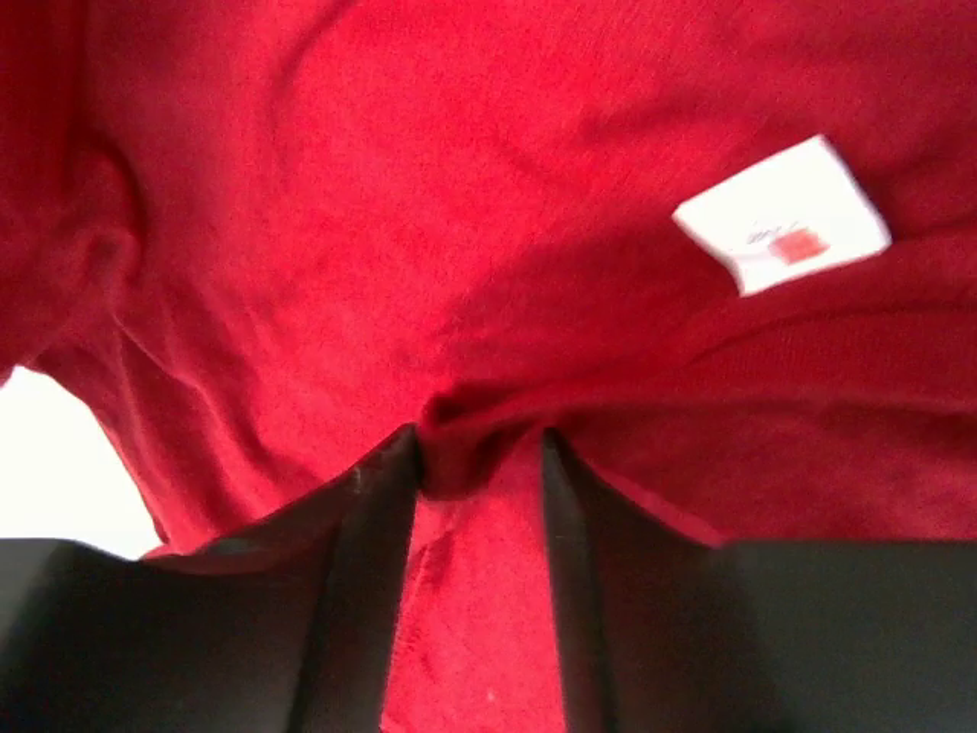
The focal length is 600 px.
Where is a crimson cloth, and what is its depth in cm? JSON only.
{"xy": [458, 229], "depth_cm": 13.5}
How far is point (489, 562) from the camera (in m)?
0.163
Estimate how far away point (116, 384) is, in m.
0.208
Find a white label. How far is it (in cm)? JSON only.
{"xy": [782, 214], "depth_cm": 10.8}
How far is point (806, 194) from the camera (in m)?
0.105
